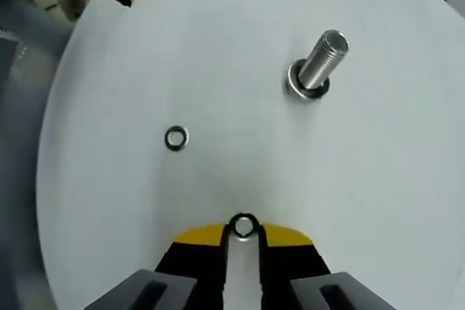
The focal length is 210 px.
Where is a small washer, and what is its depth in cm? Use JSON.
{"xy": [175, 130], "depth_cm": 15.3}
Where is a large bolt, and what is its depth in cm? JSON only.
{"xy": [307, 80], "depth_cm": 13.9}
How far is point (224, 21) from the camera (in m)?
0.179
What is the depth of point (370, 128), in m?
0.159
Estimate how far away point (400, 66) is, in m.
0.178
